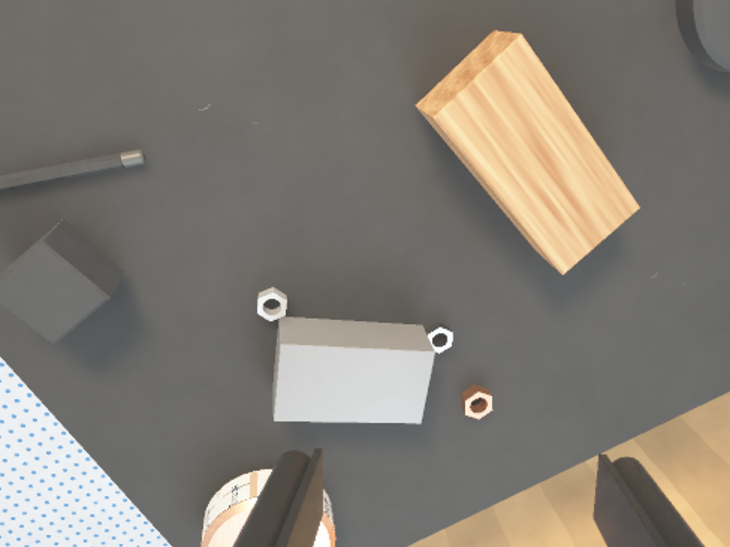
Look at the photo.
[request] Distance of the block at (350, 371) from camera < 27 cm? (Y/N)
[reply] N
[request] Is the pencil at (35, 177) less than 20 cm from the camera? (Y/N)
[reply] N
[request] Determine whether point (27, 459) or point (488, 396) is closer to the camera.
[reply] Point (488, 396)
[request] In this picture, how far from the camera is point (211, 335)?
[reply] 38.9 cm
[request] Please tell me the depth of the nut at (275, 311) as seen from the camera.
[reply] 38.4 cm
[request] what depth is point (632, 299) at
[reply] 42.0 cm
